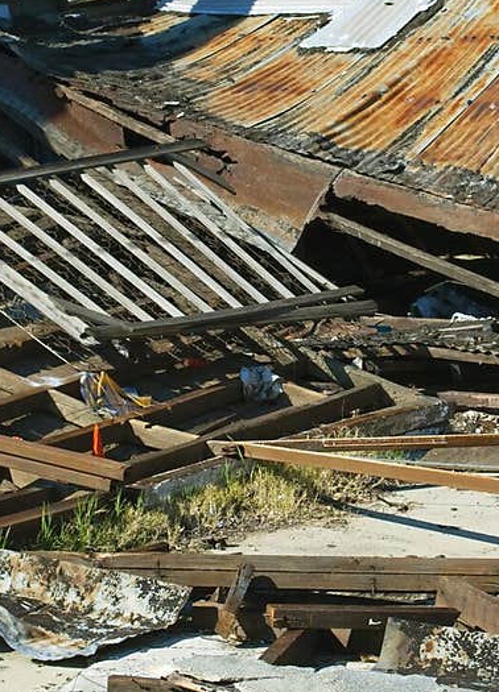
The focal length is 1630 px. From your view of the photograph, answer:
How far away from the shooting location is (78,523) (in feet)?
28.1

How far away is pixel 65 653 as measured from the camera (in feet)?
23.4

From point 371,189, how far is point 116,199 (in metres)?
2.04

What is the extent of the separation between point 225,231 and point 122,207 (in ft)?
2.75

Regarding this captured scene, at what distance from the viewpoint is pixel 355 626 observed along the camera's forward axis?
21.9 ft

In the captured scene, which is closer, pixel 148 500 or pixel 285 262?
pixel 148 500

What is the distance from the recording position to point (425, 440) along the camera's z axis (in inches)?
391

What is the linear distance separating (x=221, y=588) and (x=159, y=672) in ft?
2.11

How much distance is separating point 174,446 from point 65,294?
212cm

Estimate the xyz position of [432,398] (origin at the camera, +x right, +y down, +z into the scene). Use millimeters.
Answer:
(1226, 354, 10918)

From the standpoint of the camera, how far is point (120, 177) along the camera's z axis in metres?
13.4

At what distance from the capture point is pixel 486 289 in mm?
12134

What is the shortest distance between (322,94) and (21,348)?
15.5 ft

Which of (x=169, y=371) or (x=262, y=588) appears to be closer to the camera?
(x=262, y=588)

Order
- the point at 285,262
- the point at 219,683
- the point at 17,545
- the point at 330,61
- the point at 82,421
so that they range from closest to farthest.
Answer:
the point at 219,683
the point at 17,545
the point at 82,421
the point at 285,262
the point at 330,61

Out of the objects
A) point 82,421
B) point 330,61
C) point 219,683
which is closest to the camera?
point 219,683

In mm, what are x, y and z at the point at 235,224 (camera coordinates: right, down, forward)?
(-113, -982, 13147)

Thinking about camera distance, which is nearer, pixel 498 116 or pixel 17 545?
pixel 17 545

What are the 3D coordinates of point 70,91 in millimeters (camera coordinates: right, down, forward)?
(-1649, -2345, 14953)

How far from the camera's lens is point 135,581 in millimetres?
7344

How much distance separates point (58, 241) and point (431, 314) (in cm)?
293

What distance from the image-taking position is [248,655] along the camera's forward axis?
260 inches

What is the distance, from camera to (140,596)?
24.0 feet
